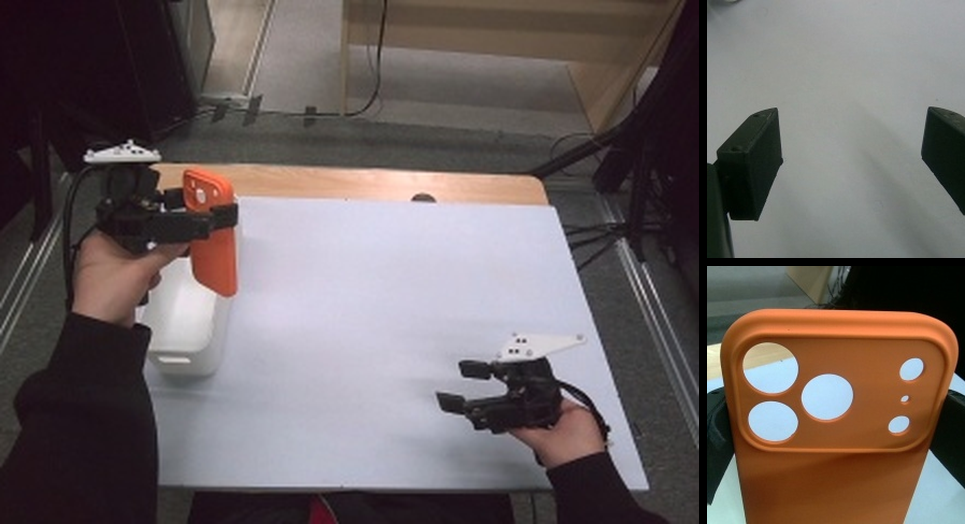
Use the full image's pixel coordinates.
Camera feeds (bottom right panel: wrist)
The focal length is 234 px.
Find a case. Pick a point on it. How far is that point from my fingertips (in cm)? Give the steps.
Where the fingertips would meet: pixel (826, 399), depth: about 11.2 cm
Case: pixel (836, 427), depth: about 8.4 cm
Ahead = object depth - fingertip depth = 8.4 - 11.2 = -2.8 cm
Right of the fingertips: about 0.1 cm
Down from the fingertips: about 1.0 cm
Distance = sqrt(ahead^2 + right^2 + down^2) = sqrt((-2.8)^2 + 0.1^2 + 1.0^2) = 3.0 cm
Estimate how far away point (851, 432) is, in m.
0.085
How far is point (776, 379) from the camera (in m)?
0.421
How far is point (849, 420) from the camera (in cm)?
8.3
